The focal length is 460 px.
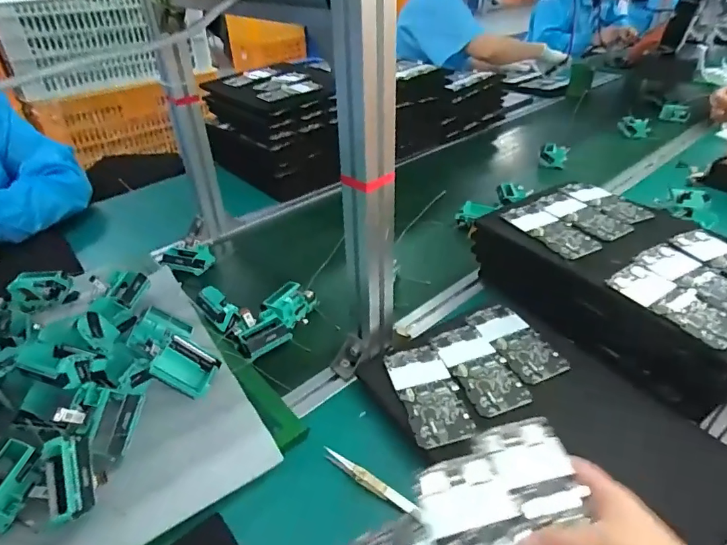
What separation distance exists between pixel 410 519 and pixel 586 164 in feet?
3.645

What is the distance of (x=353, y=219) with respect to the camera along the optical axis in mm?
476

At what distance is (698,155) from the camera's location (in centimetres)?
105.5

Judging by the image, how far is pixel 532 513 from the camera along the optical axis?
0.353 m

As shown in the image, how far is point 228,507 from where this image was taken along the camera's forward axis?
430mm

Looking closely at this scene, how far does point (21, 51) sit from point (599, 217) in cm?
129.4

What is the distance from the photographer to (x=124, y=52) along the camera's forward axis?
1.340 metres

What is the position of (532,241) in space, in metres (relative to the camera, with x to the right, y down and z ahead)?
(0.223, -0.040, 0.607)

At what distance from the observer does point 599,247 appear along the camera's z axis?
1.947 feet

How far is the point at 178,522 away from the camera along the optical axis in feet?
1.375

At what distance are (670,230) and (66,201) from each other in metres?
0.963

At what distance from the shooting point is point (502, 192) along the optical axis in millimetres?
901

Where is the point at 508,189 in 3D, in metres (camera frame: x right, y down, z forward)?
(0.285, -0.163, 0.903)

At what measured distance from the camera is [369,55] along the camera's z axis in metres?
0.372

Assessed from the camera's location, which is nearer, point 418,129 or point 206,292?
point 206,292

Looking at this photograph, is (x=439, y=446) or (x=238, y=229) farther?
(x=238, y=229)

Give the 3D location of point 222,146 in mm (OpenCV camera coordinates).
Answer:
(-302, -269, 981)

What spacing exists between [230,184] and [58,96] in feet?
1.877

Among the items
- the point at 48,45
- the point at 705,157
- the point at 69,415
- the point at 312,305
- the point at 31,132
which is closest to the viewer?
the point at 69,415

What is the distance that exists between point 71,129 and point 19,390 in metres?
1.050

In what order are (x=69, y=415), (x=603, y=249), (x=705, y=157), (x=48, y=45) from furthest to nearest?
(x=48, y=45) > (x=705, y=157) > (x=603, y=249) > (x=69, y=415)

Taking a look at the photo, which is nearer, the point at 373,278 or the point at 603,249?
the point at 373,278

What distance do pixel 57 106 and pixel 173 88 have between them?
77.2 cm
